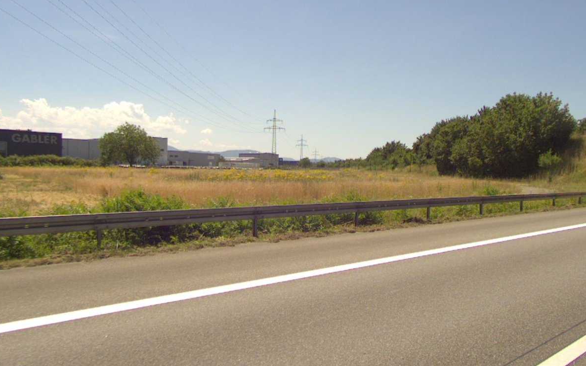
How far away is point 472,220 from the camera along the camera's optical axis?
17.2m

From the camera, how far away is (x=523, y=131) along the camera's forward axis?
219 feet

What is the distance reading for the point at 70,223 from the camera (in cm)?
887

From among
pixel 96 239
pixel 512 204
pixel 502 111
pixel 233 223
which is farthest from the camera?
pixel 502 111

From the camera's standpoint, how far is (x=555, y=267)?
326 inches

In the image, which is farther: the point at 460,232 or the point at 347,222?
the point at 347,222

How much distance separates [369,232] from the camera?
1295 cm

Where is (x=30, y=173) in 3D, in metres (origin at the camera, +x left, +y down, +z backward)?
(29.37, -1.05, -53.26)

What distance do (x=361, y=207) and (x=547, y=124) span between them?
195 feet

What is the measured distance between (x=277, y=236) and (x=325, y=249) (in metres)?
1.76

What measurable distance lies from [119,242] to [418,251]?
265 inches

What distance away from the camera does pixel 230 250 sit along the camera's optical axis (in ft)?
31.6

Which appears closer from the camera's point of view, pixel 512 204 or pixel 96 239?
pixel 96 239

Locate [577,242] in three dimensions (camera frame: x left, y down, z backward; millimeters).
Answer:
(-6340, 1273, -11372)

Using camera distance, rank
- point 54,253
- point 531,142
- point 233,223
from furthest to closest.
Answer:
1. point 531,142
2. point 233,223
3. point 54,253

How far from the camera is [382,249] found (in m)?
10.0

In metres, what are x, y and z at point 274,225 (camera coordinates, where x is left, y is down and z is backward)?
(0.56, 1.22, -14.74)

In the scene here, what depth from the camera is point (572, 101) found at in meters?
67.5

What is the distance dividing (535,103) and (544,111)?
4.93 feet

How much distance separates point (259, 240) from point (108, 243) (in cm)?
339

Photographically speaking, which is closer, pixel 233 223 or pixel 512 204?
pixel 233 223

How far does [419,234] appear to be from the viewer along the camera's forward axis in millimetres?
12606

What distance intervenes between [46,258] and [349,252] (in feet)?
17.9
